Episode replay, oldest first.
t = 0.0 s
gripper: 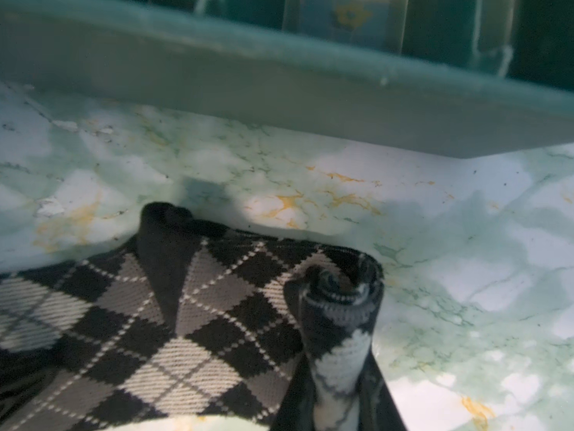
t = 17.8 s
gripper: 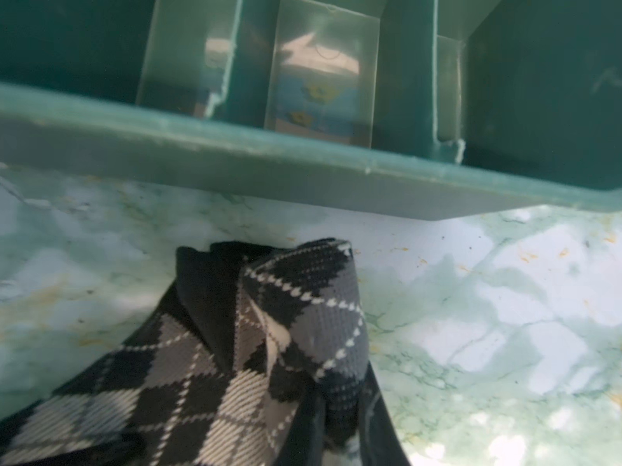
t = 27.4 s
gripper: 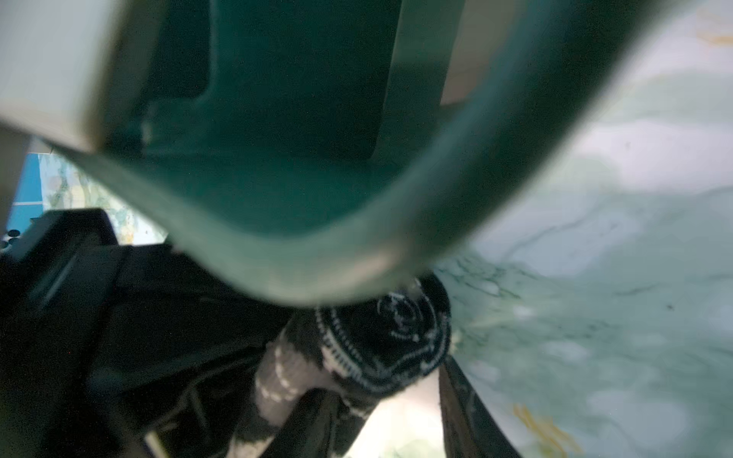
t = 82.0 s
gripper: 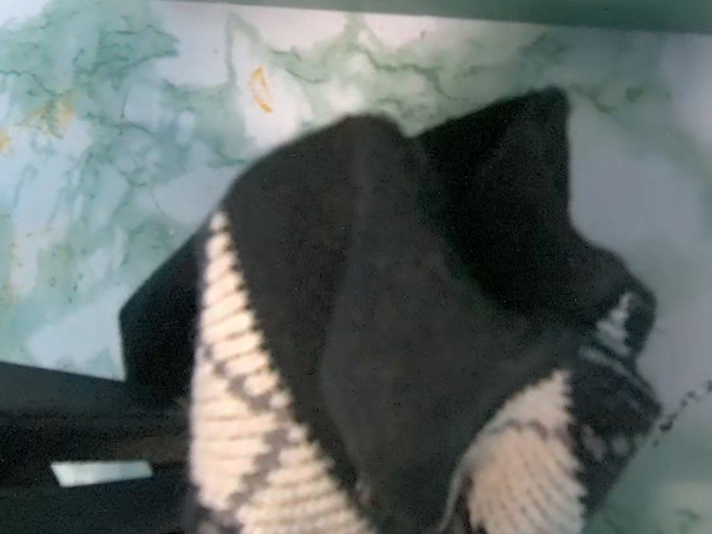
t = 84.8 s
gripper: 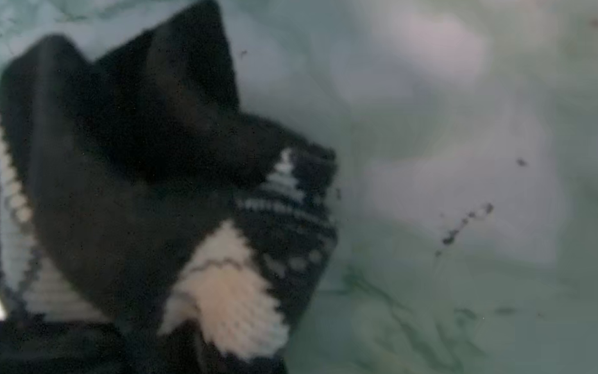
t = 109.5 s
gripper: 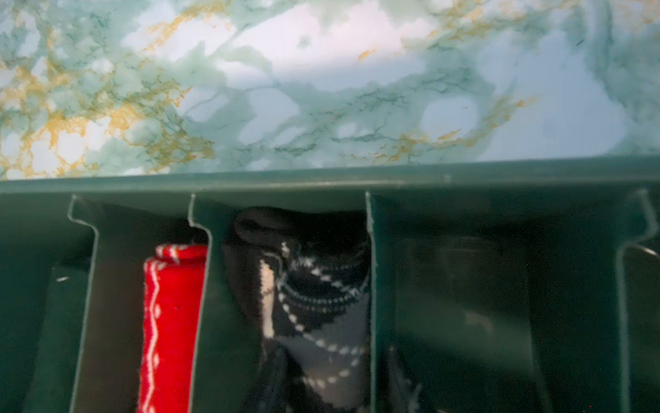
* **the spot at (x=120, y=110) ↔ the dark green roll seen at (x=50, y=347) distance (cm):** 16.4
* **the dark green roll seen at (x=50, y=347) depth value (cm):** 14.7
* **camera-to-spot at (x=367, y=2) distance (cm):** 17.4
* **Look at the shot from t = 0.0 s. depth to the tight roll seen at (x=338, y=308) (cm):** 7.0
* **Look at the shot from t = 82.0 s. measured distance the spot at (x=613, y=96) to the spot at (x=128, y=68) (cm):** 14.3
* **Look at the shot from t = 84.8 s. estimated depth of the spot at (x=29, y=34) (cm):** 12.4
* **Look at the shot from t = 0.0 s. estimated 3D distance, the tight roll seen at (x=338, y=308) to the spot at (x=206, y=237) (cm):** 6.7
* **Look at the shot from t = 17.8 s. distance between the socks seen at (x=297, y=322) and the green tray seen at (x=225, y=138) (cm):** 5.3
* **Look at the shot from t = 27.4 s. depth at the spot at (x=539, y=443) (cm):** 8.9
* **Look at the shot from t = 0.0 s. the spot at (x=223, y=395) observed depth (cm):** 12.3
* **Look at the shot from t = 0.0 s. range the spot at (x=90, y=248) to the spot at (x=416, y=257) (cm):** 15.6
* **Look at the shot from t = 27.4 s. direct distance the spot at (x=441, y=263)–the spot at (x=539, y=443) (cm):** 6.6
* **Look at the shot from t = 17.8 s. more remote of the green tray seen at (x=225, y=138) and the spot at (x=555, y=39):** spot at (x=555, y=39)
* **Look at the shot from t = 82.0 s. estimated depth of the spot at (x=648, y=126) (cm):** 8.9
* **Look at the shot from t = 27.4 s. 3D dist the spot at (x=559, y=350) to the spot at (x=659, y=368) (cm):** 2.4
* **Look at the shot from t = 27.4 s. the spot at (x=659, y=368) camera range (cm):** 7.3
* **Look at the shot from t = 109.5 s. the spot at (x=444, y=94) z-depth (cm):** 15.3
